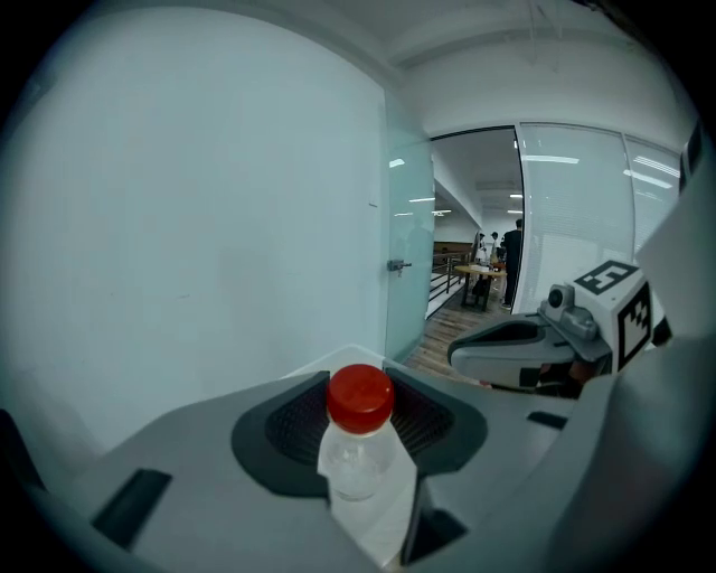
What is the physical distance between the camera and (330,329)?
1.000 meters

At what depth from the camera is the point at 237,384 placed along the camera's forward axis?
0.622m

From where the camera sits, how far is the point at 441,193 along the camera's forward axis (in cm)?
293.6

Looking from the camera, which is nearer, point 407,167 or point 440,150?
point 407,167

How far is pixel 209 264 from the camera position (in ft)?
1.655

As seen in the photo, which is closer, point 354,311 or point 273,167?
point 273,167

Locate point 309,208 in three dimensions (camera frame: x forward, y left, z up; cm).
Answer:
(77.0, 23.7, 38.8)

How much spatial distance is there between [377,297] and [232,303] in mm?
973

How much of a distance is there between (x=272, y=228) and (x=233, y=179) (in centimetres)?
25.7

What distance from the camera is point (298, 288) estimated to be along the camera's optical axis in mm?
803

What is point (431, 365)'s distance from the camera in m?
1.580

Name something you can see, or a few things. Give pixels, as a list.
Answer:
- bottle (359, 448)

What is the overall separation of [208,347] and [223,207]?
0.550 m

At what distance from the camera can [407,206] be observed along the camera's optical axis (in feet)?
4.478

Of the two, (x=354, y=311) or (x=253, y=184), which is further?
(x=354, y=311)

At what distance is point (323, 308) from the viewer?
94.1 centimetres

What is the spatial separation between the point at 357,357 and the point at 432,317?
2725 mm

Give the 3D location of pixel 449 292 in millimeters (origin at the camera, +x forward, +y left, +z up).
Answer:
(3893, -2278, -133)
